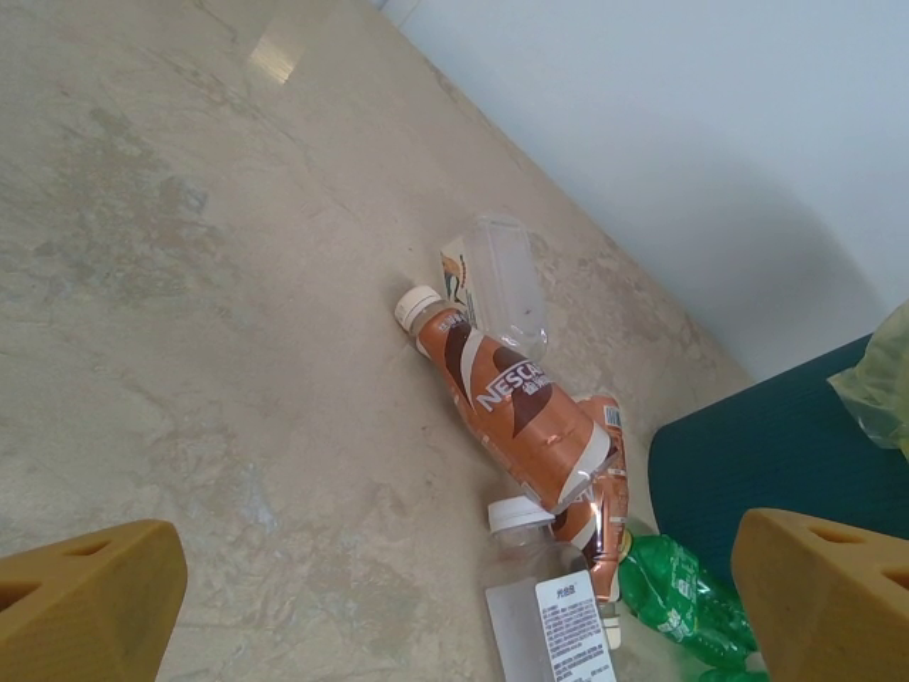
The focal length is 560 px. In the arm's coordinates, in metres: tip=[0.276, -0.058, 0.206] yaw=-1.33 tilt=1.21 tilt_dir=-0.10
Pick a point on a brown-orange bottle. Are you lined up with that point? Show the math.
Brown-orange bottle: pixel (529, 422)
Where the gripper would land if lowered vertically: (123, 641)
Error right in the image ≈ 0.154 m
Error up in the image ≈ 0.116 m
Image right, in the arm's axes = (cos(yaw), sin(yaw)) = (cos(-1.33), sin(-1.33)) = (0.238, -0.971)
Image up, in the arm's axes = (-sin(yaw), cos(yaw)) = (0.971, 0.238)
Move = error right × image right + error up × image up = 0.154 × (0.238, -0.971) + 0.116 × (0.971, 0.238) = (0.149, -0.122) m
Goal = tip + move = (0.276, -0.058) + (0.149, -0.122) = (0.425, -0.180) m
Length of the move = √(0.149² + (-0.122)²) = 0.193 m
Lined up (within 0.02 m)? 0.193 ≥ 0.02, so no
